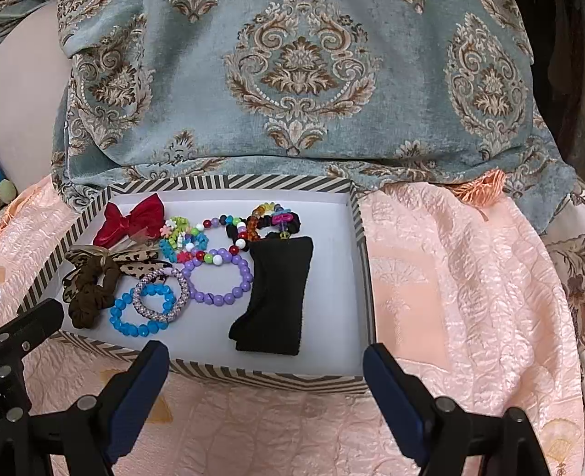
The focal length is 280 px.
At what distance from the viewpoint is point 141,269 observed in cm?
25.2

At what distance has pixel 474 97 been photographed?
1.084ft

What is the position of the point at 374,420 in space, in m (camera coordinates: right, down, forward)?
(0.059, 0.120, 0.156)

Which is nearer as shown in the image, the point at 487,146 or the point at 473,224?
the point at 473,224

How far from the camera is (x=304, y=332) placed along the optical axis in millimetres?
212

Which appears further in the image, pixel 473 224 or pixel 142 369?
pixel 473 224

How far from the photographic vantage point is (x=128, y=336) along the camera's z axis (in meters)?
0.20

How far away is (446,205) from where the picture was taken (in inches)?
11.90

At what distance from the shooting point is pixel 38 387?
0.489 feet

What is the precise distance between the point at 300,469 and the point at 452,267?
240mm

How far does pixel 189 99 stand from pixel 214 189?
165 mm

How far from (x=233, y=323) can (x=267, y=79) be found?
0.32 metres

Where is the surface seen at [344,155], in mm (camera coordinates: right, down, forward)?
(73, -116, 377)

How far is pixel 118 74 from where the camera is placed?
1.187ft

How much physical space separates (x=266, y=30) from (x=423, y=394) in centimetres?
43.6

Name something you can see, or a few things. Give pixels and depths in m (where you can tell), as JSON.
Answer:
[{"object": "brown scrunchie", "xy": [93, 286], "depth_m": 0.228}, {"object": "striped-rim white tray", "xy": [364, 276], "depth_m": 0.226}, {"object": "red bow", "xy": [134, 221], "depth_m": 0.292}, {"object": "woven lilac bracelet", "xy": [162, 295]}, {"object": "teal patterned cushion", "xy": [299, 56], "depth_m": 0.334}, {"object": "black folded headband", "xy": [276, 295], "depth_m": 0.199}]

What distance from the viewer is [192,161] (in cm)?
37.7

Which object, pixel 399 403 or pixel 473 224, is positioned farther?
pixel 473 224
